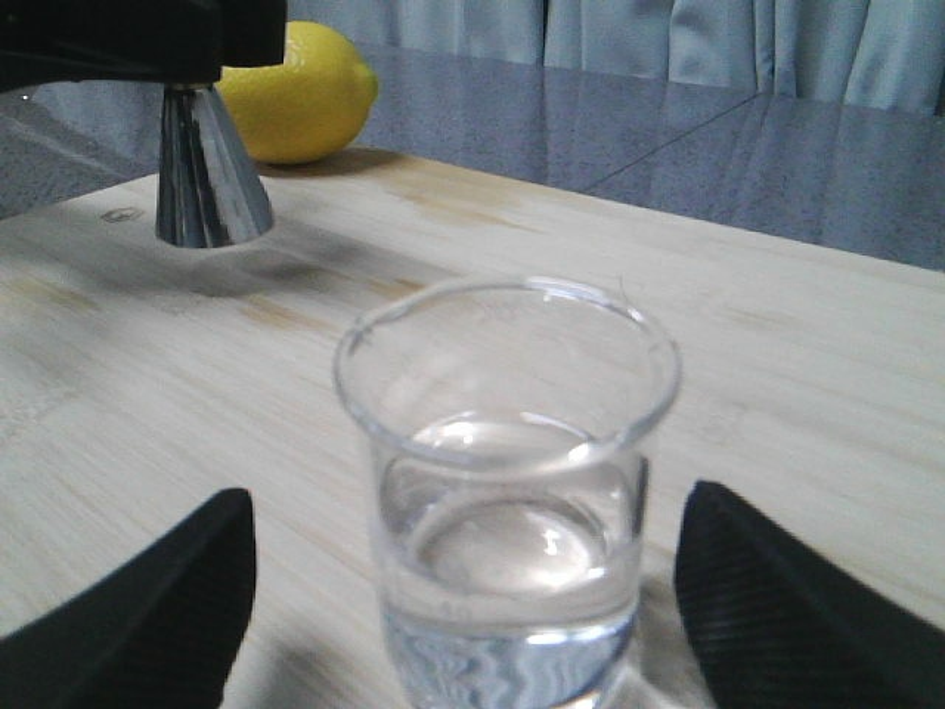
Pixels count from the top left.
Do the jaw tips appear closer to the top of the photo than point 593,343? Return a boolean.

false

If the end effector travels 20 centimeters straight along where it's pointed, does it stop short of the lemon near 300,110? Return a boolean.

true

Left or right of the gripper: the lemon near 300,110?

left

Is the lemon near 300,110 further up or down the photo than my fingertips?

up

